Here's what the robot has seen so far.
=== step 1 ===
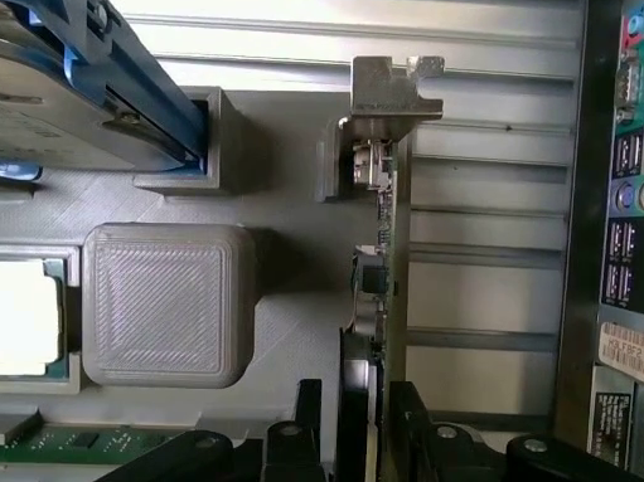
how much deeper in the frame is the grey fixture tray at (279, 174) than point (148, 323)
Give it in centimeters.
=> 14.1 centimetres
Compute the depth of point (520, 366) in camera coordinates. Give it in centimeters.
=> 23.2 centimetres
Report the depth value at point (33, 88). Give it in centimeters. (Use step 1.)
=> 10.4 centimetres
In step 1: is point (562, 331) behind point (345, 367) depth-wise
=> yes
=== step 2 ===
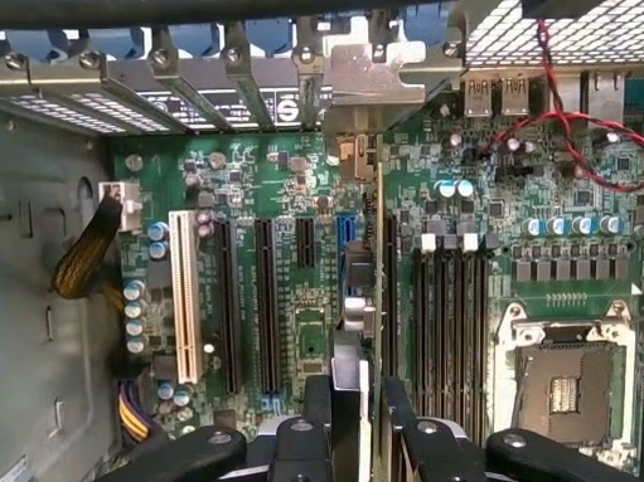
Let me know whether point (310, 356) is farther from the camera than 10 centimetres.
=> yes
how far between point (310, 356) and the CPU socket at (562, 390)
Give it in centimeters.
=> 13.6 centimetres
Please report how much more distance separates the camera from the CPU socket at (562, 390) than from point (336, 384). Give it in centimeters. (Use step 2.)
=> 12.5 centimetres
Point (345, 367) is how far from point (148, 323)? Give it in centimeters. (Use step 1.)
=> 8.0 centimetres
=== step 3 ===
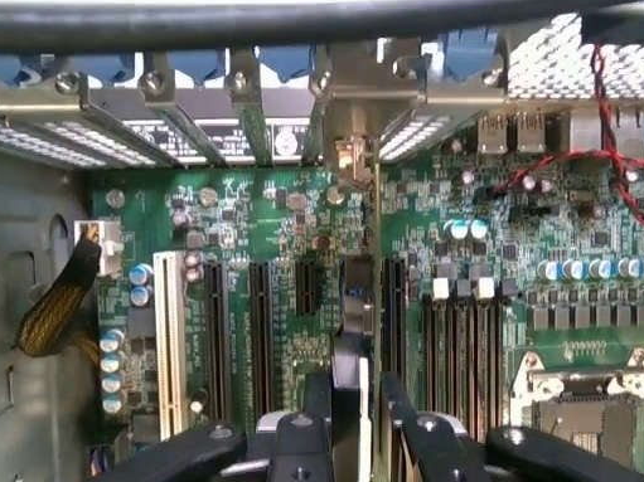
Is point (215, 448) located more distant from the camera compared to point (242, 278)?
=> no
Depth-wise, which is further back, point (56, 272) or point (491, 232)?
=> point (491, 232)
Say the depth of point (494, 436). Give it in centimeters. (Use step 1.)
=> 23.1 centimetres
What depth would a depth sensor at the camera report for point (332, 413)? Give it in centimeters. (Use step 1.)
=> 22.5 centimetres
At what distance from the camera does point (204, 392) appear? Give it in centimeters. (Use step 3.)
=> 22.5 centimetres
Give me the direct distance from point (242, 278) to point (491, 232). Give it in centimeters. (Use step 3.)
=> 11.9 centimetres
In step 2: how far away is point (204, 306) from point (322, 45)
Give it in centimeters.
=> 15.6 centimetres
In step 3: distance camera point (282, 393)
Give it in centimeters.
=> 23.0 centimetres
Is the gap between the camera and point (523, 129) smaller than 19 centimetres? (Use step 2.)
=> no
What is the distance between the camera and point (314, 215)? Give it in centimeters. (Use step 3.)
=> 23.0 centimetres
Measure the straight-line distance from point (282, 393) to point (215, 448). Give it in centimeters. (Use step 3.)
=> 13.7 centimetres
